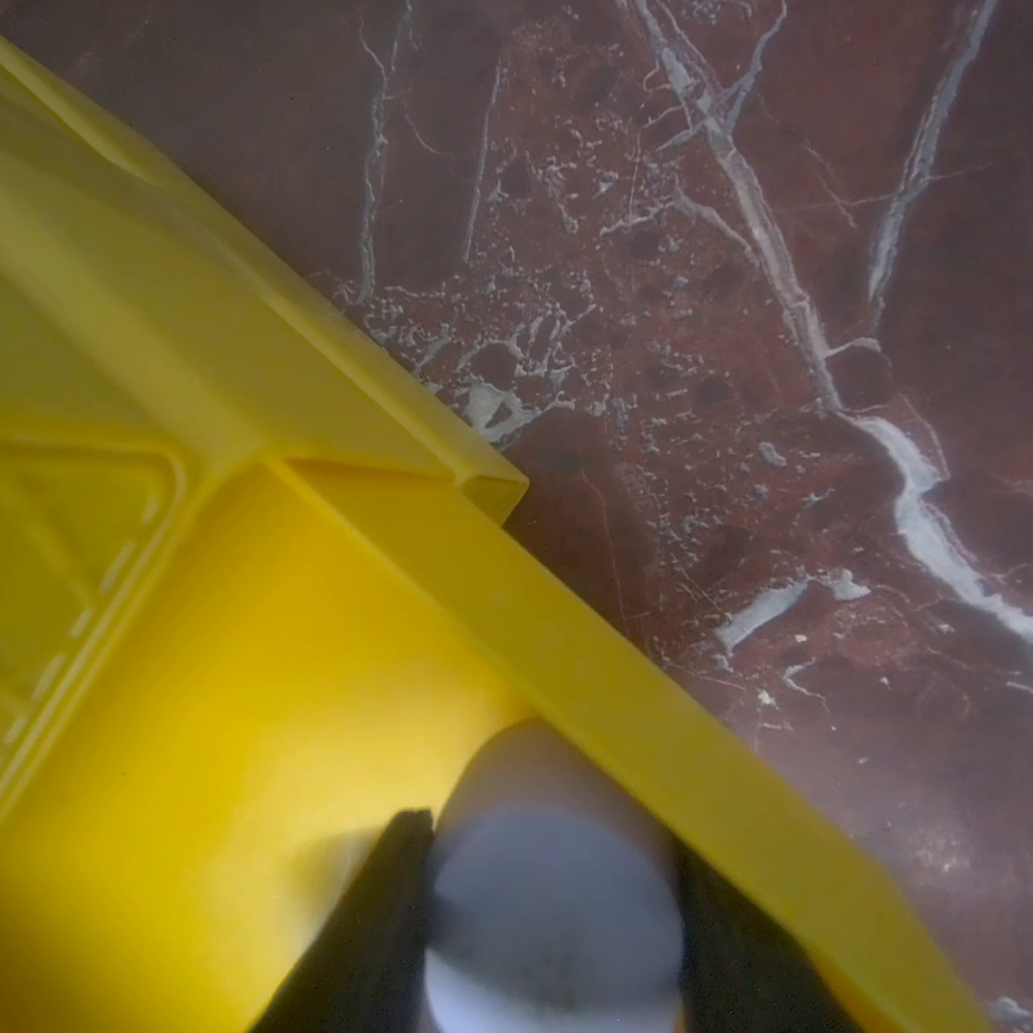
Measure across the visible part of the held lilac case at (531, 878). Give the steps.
Physical size: about 3.4 cm
Edge pixels: (429, 878), (677, 878)
Apparent size = 677 - 429 = 248 px
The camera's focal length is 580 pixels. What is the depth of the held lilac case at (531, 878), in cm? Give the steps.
Distance = focal length * physical size / apparent size = 580 * 3.4 / 248 = 8.0 cm
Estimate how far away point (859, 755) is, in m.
0.190
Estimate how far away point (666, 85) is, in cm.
19.8
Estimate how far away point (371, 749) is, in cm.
13.3
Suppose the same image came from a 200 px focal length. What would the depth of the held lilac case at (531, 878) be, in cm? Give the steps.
Distance = focal length * physical size / apparent size = 200 * 3.4 / 248 = 2.7 cm
